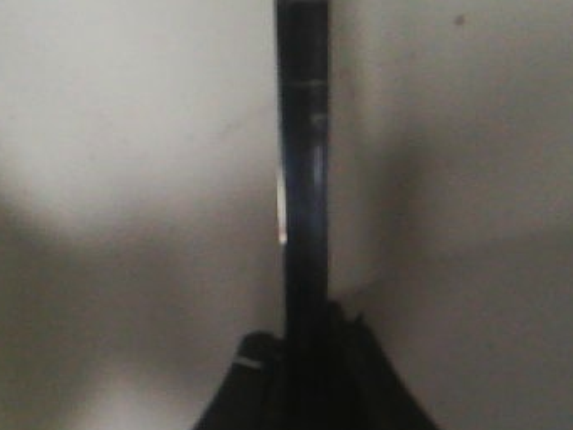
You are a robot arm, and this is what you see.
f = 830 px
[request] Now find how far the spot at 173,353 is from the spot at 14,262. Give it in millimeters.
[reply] Around 28 mm
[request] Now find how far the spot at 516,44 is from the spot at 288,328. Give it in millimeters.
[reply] Around 53 mm
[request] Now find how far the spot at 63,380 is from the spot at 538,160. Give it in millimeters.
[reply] Around 80 mm
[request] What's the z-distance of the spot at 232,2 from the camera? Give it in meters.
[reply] Around 0.118 m
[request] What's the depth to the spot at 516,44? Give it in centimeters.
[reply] Around 11.8 cm
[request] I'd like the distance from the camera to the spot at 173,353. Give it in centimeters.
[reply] Around 12.9 cm
